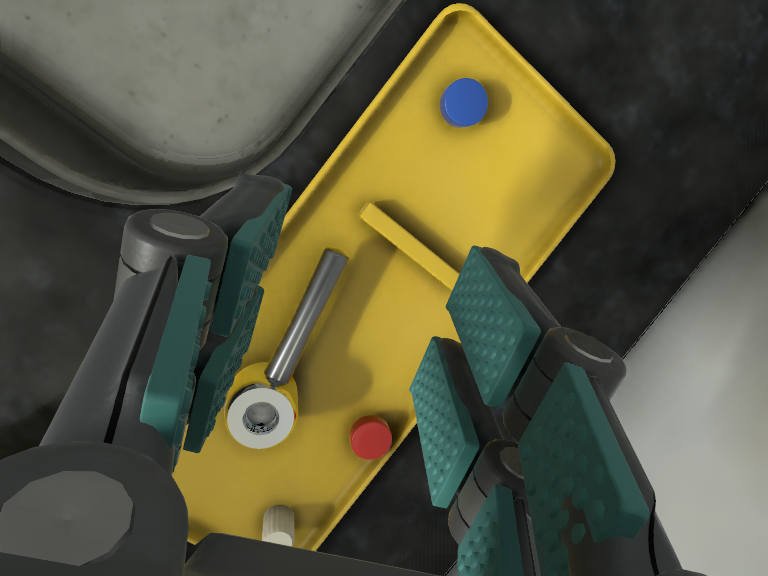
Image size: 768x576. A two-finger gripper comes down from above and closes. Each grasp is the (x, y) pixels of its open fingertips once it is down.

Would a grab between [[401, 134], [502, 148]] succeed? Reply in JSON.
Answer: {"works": false, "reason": "slips"}

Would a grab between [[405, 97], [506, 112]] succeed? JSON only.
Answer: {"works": true}

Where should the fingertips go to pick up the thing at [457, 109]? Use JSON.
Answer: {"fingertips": [[441, 57], [472, 151]]}

